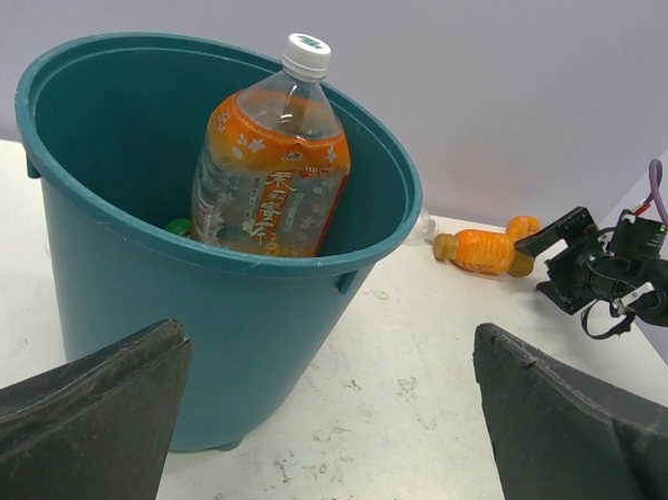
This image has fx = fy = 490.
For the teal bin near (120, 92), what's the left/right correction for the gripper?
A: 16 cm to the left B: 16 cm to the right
A
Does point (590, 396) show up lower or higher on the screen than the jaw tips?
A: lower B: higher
A
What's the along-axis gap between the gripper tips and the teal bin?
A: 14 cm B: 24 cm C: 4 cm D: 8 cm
B
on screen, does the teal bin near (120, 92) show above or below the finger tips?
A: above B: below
A
